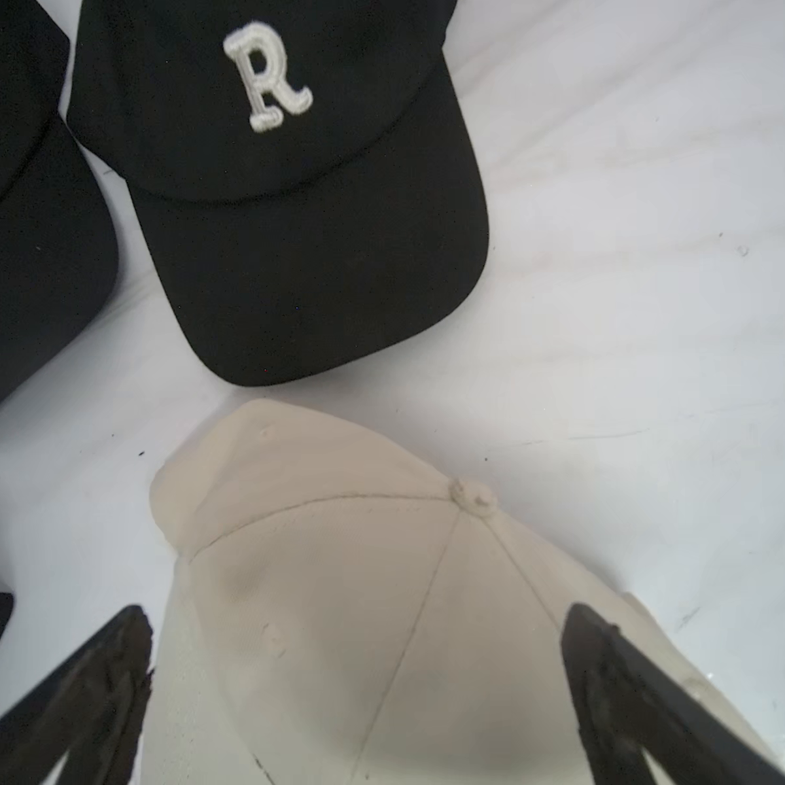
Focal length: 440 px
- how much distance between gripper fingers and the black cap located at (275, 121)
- 0.167m
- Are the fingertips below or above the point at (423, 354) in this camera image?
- below
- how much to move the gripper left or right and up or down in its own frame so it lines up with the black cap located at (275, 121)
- left 0.032m; up 0.095m
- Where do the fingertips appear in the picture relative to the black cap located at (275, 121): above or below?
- below
